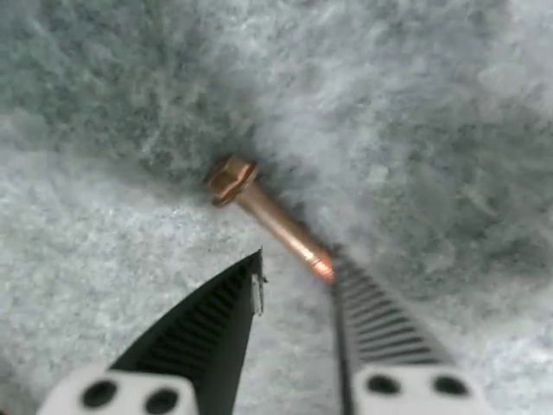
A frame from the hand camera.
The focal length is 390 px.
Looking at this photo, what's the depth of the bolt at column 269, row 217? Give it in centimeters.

The range from the camera to the bolt at column 269, row 217 is 13.2 cm.

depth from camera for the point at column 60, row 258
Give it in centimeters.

In this image, the depth of the point at column 60, row 258 is roughly 13.5 cm.

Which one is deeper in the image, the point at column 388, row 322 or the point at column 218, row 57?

Between the point at column 388, row 322 and the point at column 218, row 57, the one that lies farther from the camera is the point at column 218, row 57.

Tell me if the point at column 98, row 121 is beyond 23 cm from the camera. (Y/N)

N

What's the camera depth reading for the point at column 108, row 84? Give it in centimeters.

From the look of it, the point at column 108, row 84 is 11.9 cm from the camera.

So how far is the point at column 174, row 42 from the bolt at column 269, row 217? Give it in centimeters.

The 3D distance between the point at column 174, row 42 and the bolt at column 269, row 217 comes to 6.1 cm.

